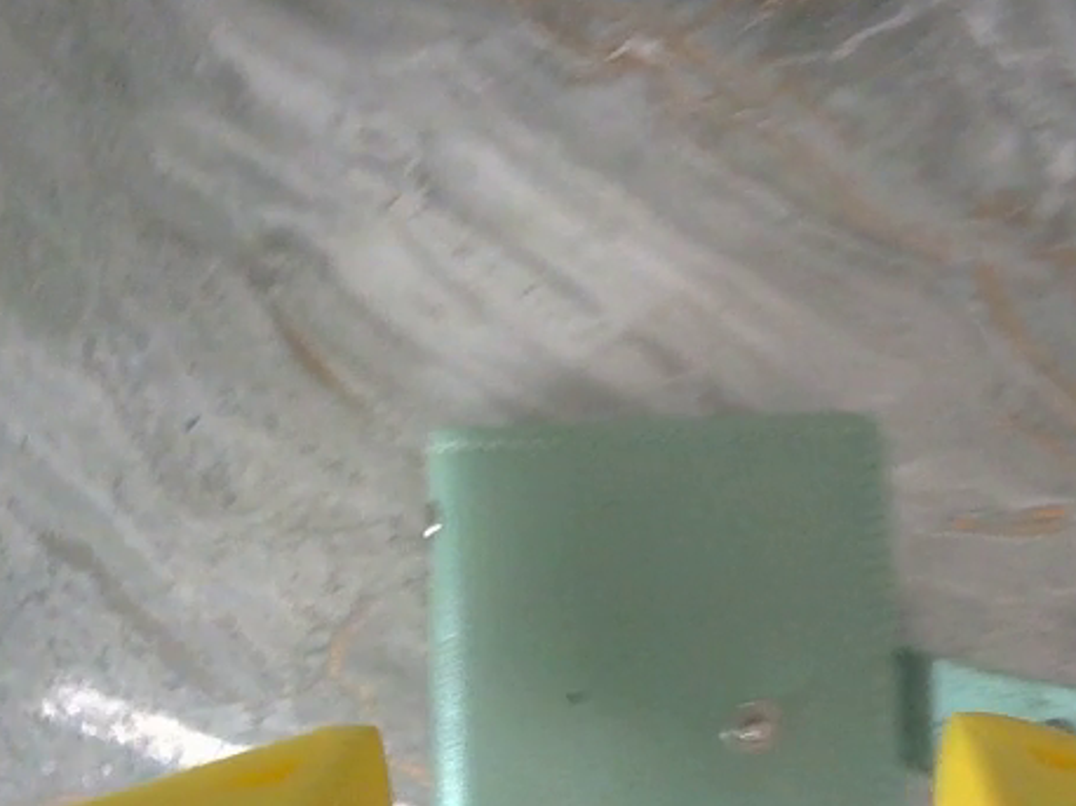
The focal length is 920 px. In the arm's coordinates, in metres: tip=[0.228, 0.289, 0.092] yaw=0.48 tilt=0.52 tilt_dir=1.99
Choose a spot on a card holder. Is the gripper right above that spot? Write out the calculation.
Card holder: at (651, 558)
Spot straight below the gripper: (650, 659)
Gap right in the image ≈ 0.001 m
Gap up in the image ≈ 0.017 m
Image right, in the arm's axes = (cos(yaw), sin(yaw)) = (cos(0.48), sin(0.48)) = (0.887, 0.462)
Image up, in the arm's axes = (-sin(yaw), cos(yaw)) = (-0.462, 0.887)
Move = gap right × image right + gap up × image up = 0.001 × (0.887, 0.462) + 0.017 × (-0.462, 0.887) = (-0.007, 0.016) m
Goal = tip + move = (0.228, 0.289) + (-0.007, 0.016) = (0.221, 0.305) m
Length of the move = √((-0.007)² + 0.016²) = 0.017 m
Lined up (within 0.02 m)? 0.017 < 0.02, so yes
